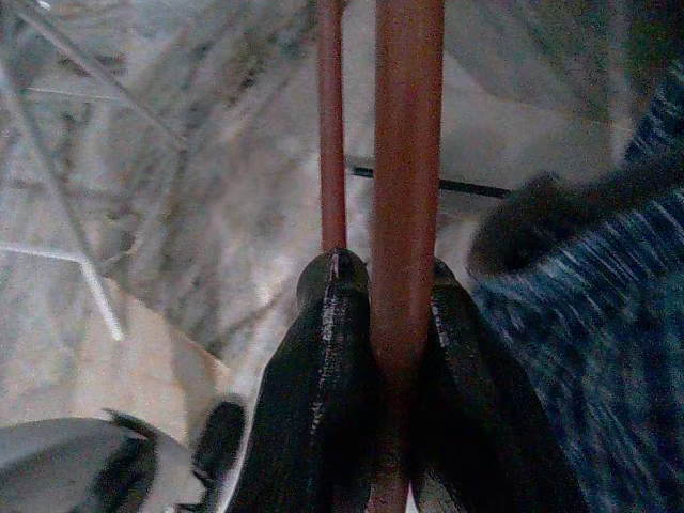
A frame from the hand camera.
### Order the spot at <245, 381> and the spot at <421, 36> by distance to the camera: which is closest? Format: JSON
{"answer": "spot at <421, 36>"}

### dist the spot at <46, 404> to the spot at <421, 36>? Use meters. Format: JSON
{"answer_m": 0.892}

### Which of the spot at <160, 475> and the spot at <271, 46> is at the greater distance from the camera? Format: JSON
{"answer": "spot at <271, 46>"}

